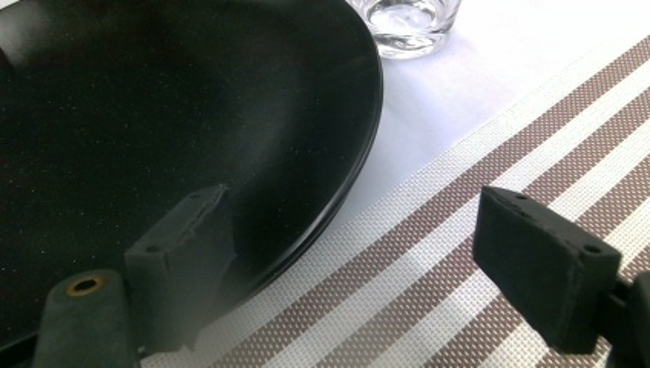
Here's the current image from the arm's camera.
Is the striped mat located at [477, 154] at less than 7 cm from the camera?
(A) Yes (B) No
B

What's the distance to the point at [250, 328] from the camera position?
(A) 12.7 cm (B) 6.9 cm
A

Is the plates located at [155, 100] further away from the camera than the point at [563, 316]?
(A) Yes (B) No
A

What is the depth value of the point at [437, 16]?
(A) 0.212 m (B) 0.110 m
A

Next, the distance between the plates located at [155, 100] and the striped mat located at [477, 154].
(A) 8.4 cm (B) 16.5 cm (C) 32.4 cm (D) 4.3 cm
B

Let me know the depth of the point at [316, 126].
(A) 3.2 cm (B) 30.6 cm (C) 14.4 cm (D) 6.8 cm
C

